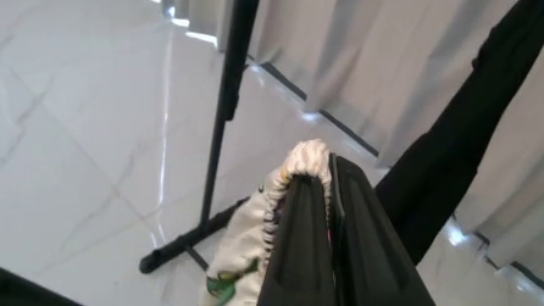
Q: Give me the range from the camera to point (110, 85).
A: Somewhere near 1.57 m.
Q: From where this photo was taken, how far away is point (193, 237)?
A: 1.15 m, roughly.
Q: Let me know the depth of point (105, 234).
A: Approximately 1.12 m.
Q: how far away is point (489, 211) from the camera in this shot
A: That's 1.28 m.
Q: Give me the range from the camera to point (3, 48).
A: The camera is 1.59 m from point (3, 48).
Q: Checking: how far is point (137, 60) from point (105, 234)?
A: Estimated: 0.86 m.
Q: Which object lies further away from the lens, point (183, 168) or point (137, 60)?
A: The more distant is point (137, 60).
